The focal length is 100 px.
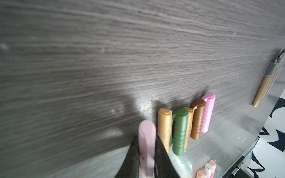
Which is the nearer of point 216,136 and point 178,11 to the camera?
point 178,11

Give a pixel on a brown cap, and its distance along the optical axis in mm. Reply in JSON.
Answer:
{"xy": [198, 120], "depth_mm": 125}

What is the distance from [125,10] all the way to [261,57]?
0.266 metres

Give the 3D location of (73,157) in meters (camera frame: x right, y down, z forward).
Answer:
(-0.053, 0.050, 0.073)

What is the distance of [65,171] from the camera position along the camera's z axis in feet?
0.241

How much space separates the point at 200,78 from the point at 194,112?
39mm

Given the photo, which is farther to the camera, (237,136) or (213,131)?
(237,136)

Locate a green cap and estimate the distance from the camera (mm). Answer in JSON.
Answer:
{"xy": [179, 131], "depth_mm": 106}

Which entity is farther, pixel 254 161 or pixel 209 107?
pixel 254 161

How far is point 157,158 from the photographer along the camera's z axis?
7.0 centimetres

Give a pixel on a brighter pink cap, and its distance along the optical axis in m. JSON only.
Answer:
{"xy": [207, 112], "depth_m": 0.129}

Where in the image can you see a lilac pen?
(272, 82)

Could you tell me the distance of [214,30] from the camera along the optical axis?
0.100 m

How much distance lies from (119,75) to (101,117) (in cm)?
3.2

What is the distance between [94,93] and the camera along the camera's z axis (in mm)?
65

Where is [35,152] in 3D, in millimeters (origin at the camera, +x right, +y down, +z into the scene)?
(-67, 38, 60)

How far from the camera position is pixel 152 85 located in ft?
0.280

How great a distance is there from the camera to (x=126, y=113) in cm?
8.2

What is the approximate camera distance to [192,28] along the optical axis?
8.5 cm

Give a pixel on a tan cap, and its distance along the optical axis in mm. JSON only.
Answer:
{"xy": [164, 123], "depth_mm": 94}

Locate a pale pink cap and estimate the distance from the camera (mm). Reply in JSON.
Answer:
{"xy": [147, 132], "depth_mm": 70}

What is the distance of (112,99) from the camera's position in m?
0.072

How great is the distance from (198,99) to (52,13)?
0.481 feet
